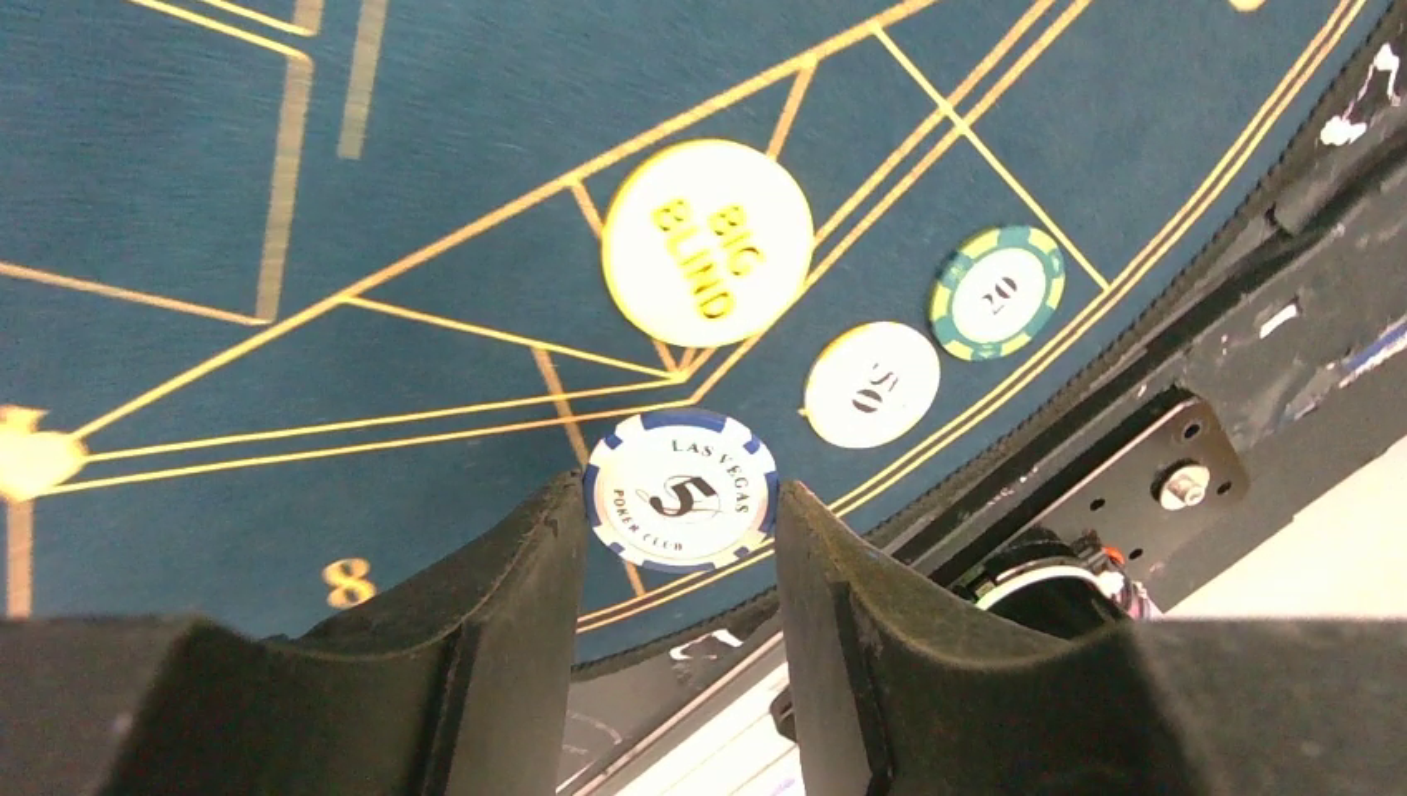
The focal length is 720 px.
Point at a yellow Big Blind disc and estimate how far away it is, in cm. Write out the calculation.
Position in the image: (707, 241)
Opposite edges: (601, 242), (813, 242)
Apparent size = 813 - 601 = 212 px
True size ≈ 5.2 cm
Distance from the camera = focal length × true size / apparent size = 720 × 5.2 / 212 = 17.7 cm
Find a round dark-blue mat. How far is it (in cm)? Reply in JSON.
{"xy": [251, 184], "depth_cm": 14.7}
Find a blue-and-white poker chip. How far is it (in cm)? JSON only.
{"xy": [681, 478], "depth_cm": 14.4}
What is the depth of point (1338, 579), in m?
0.33
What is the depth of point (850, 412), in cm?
20.9
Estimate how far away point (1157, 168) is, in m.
0.19
